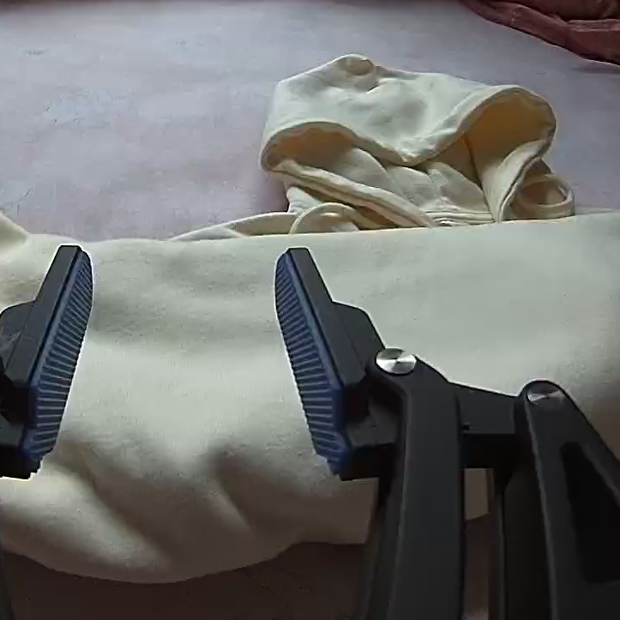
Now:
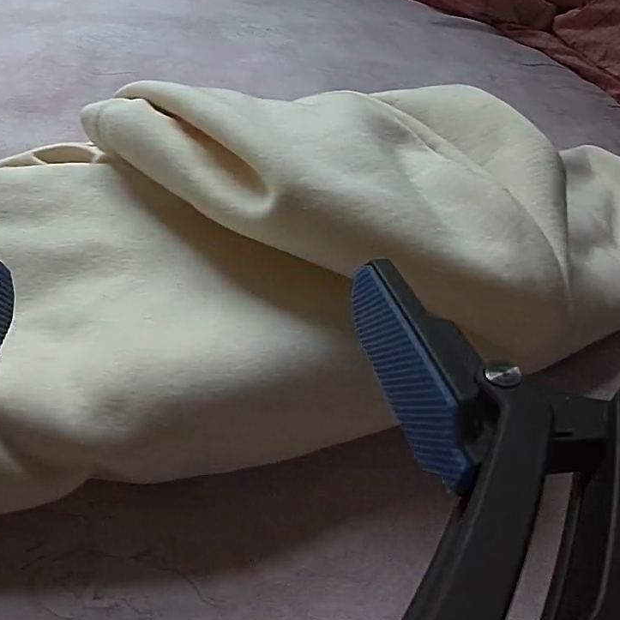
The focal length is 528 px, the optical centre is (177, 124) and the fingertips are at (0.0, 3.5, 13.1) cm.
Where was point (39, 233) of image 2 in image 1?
[245, 305]
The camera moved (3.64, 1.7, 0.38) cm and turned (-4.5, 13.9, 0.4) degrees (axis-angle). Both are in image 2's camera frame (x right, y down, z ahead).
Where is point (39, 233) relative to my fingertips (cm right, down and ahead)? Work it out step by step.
Match in image 1: (245, 305)
Lens distortion: too large to triangulate
Estimated depth ≈ 21.0 cm
Right of the camera ≈ -5.7 cm
Down from the camera ≈ 4.5 cm
Offset = (right, down, depth) − fingertips = (-5.7, 4.5, 21.0) − (0.0, 3.5, 13.1) = (-5.7, 1.0, 7.9) cm
Would closing now pinch that exact spot? no
